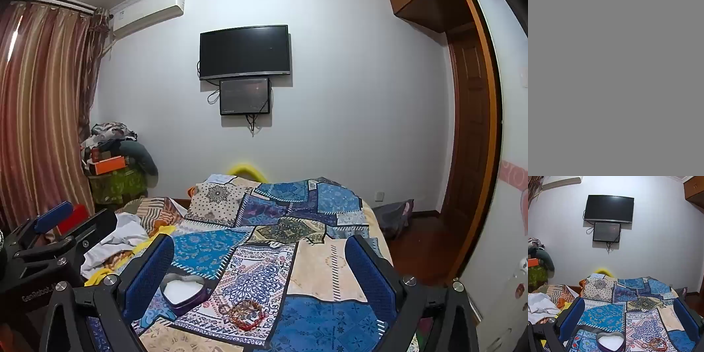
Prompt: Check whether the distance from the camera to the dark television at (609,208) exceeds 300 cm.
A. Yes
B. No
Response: B. No

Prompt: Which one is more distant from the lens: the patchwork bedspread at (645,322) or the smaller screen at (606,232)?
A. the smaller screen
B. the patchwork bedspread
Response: A. the smaller screen

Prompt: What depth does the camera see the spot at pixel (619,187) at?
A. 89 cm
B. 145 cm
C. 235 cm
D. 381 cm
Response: B. 145 cm

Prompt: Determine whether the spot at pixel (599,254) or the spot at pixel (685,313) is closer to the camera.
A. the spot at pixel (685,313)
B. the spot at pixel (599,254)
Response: A. the spot at pixel (685,313)

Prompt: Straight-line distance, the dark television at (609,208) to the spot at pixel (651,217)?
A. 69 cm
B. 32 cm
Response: A. 69 cm

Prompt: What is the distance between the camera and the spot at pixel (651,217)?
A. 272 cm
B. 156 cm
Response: B. 156 cm

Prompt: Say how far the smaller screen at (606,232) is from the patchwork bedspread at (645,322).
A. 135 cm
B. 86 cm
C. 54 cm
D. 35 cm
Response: A. 135 cm

